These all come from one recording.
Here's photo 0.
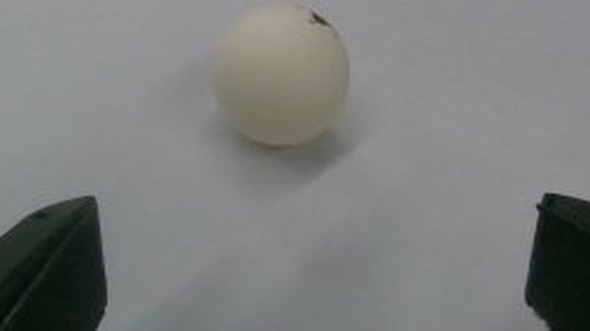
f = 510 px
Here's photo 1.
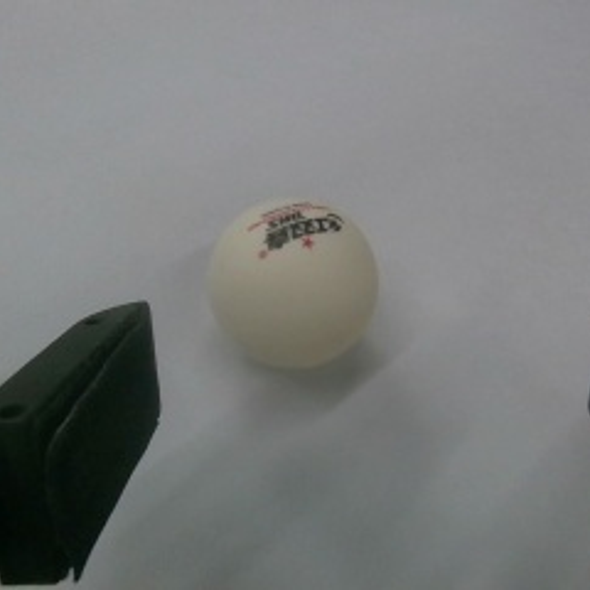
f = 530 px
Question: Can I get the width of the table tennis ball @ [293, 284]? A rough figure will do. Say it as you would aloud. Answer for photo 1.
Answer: thirty-six millimetres

